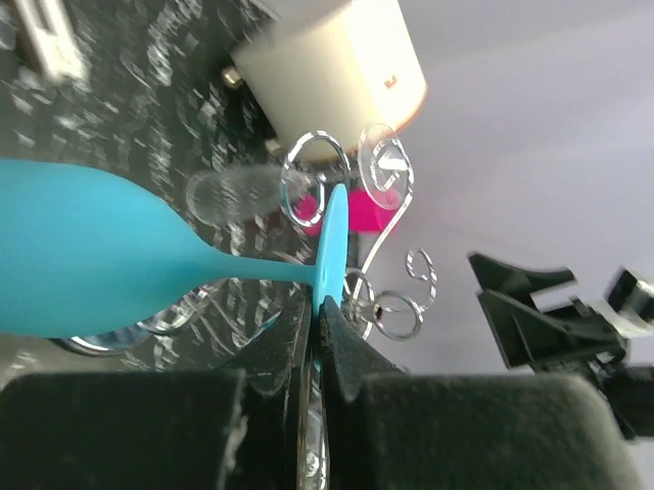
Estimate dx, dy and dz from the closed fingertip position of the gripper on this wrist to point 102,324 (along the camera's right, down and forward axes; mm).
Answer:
(-85, 12, 11)

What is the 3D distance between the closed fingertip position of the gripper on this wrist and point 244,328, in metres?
0.504

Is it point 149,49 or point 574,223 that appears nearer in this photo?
point 149,49

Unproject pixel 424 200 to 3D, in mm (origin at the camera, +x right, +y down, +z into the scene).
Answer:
(239, -108, 910)

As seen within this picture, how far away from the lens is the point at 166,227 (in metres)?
0.164

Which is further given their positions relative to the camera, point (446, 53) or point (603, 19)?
point (446, 53)

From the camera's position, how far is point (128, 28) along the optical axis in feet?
1.569

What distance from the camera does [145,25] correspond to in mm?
498

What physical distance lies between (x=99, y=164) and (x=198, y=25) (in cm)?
26.5

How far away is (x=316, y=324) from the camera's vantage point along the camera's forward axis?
12.6cm

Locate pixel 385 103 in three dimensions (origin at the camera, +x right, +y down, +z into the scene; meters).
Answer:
(0.088, -0.192, 0.532)

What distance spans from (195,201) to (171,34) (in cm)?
28.2

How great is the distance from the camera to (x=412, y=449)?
0.098ft

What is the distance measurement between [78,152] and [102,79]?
3.69 inches

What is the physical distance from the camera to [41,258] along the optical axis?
14.3 cm

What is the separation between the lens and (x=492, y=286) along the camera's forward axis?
0.473 meters

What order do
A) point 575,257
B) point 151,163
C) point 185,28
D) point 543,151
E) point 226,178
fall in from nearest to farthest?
point 226,178, point 151,163, point 185,28, point 575,257, point 543,151

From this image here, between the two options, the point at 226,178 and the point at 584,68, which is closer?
the point at 226,178

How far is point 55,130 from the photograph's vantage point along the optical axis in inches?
16.12

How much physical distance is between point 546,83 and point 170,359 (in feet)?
2.763

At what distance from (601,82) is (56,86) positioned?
865 millimetres

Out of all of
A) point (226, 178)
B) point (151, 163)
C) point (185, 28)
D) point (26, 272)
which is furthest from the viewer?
point (185, 28)

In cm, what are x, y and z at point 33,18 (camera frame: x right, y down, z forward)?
(-26.9, -21.6, 37.2)

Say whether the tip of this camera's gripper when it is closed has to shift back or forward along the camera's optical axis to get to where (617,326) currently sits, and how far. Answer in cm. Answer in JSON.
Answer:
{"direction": "forward", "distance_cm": 24.3}

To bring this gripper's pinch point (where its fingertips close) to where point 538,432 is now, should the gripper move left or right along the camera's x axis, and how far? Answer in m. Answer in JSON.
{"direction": "right", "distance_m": 0.019}

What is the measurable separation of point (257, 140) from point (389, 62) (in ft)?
0.819

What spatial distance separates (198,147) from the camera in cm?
56.2
